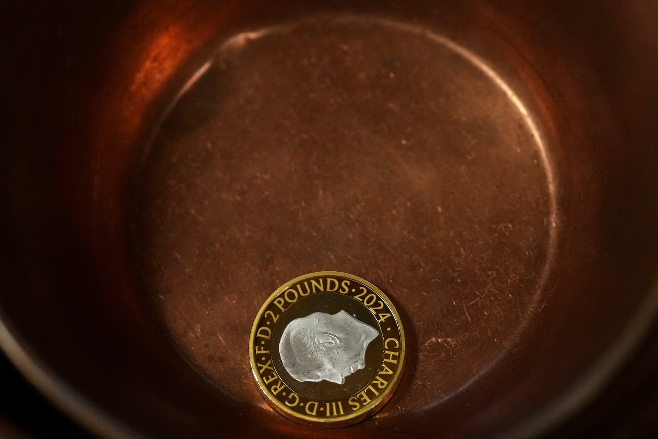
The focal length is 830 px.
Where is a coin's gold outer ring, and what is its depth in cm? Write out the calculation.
Location: (345, 417)
Endpoints: (293, 279), (357, 421)
Span in the image = √((357 - 293)² + (421 - 279)²) = 156 px
Actual span ≈ 2.8 cm
Distance = focal length × actual span / span in the image = 830 × 2.8 / 156 = 14.9 cm
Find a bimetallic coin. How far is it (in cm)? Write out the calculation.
Location: (327, 349)
Endpoints: (282, 413), (371, 284)
Span in the image = √((371 - 282)² + (413 - 284)²) = 157 px
Actual span ≈ 2.9 cm
Distance = focal length × actual span / span in the image = 830 × 2.9 / 157 = 15.3 cm
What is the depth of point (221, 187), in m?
0.17
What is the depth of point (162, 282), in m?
0.16
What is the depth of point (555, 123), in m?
0.17
